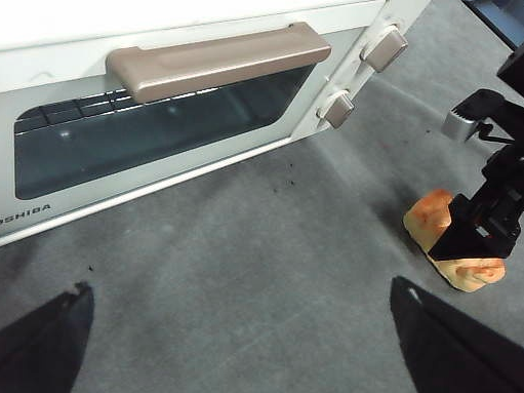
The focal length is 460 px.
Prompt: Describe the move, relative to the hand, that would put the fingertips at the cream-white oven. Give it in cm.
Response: left 10.1, then up 3.3, then forward 10.6

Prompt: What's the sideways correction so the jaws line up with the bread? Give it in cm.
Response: right 18.4

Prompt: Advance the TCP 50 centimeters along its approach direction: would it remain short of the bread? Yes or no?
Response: no

